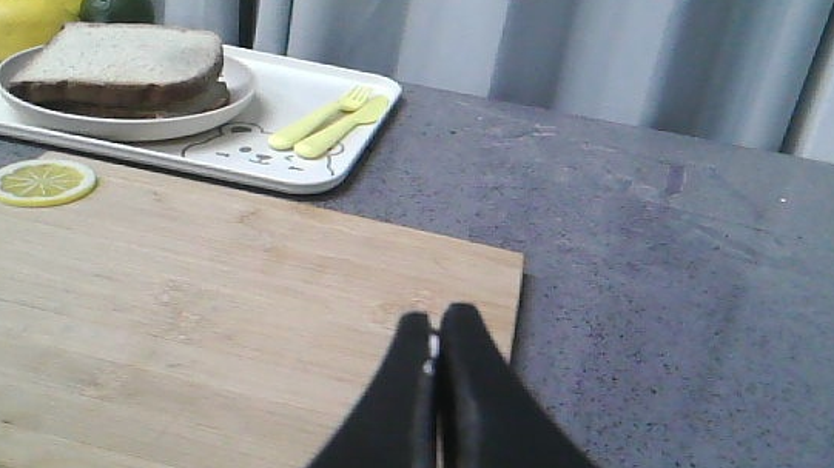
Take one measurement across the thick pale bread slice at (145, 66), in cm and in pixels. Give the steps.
Real span: about 14.1 cm
Endpoints: (29, 62), (220, 70)
Span in pixels = sqrt((220 - 29)^2 + (70 - 62)^2) = 191 px
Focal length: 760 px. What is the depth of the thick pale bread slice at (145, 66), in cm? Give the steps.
Depth = focal length * real span / span in pixels = 760 * 14.1 / 191 = 56.1 cm
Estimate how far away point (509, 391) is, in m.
0.09
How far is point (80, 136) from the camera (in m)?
0.56
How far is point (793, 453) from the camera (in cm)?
37.5
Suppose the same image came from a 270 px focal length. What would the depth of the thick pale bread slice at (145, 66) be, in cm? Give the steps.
Depth = focal length * real span / span in pixels = 270 * 14.1 / 191 = 19.9 cm
